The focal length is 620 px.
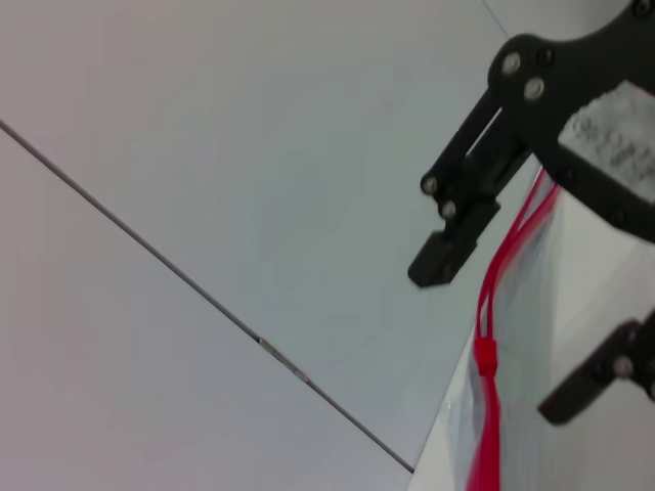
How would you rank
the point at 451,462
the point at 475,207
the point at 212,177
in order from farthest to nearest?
the point at 451,462 > the point at 212,177 > the point at 475,207

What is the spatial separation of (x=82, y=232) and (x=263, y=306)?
0.382ft

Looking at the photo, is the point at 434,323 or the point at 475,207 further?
the point at 434,323

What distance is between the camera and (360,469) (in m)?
0.423

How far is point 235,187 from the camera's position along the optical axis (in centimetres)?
38.4

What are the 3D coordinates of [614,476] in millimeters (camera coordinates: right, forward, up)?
(160, 343, -125)

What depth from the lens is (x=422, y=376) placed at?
46.7 centimetres

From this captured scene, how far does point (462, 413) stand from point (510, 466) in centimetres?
6.4

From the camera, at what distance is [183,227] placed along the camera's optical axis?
0.361 metres

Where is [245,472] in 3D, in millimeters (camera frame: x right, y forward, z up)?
(-45, 371, -133)

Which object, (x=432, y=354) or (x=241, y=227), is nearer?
(x=241, y=227)

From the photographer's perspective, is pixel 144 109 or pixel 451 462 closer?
pixel 144 109

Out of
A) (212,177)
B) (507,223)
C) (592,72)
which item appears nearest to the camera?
(592,72)

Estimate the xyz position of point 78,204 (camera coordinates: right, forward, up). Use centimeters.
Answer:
(-12.6, 32.7, 2.3)

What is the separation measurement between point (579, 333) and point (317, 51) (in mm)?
264

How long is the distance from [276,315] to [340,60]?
18.9 centimetres

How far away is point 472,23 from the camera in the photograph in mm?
550

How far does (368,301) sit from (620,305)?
0.168m

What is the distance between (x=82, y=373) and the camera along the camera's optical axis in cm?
32.2

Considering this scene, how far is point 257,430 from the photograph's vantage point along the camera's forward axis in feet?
1.242

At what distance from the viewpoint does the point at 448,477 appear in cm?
42.2

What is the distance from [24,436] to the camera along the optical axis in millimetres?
305

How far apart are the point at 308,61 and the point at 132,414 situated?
25.3 cm
